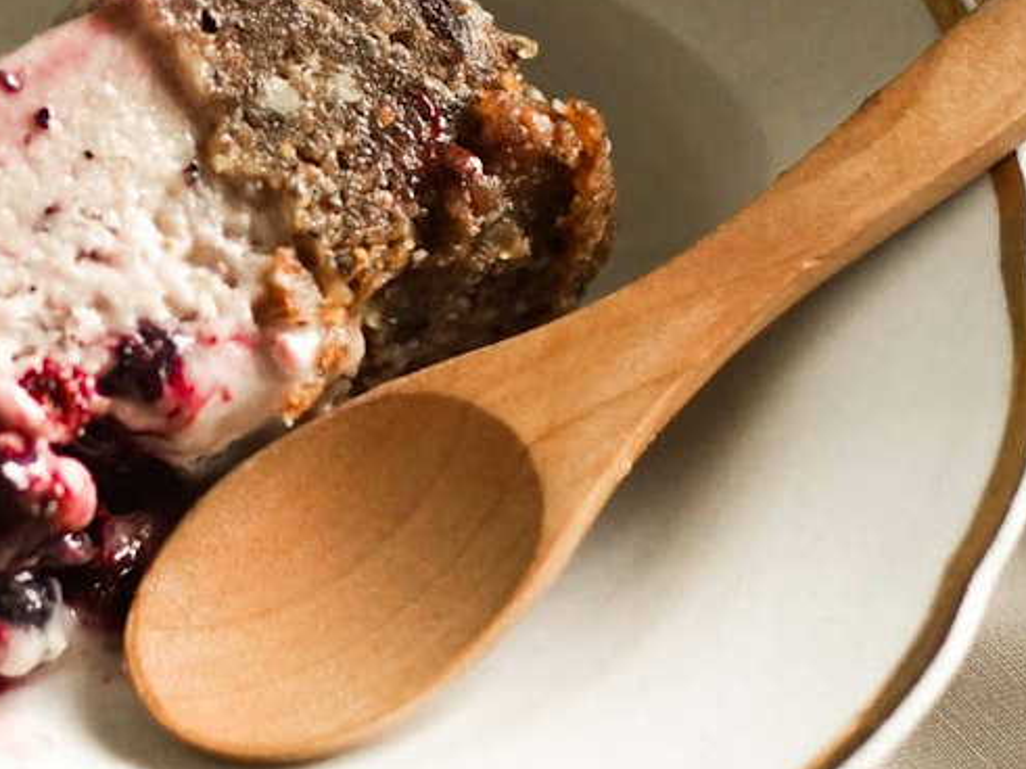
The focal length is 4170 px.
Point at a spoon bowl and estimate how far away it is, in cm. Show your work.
Pixel: (345, 565)
Opposite edges: (153, 713), (523, 441)
Size in pixels = sqrt((523 - 153)**2 + (713 - 441)**2) = 459 px
Actual size ~ 5.6 cm
Distance = focal length * actual size / size in pixels = 4170 * 5.6 / 459 = 50.9 cm
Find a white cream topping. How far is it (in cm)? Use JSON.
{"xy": [44, 283], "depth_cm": 51.6}
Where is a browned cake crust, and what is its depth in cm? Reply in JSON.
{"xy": [375, 118], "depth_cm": 52.9}
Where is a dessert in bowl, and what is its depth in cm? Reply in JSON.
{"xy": [120, 283], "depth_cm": 51.9}
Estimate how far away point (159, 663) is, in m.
0.504
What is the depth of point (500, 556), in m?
0.507
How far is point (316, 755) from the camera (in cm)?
49.7
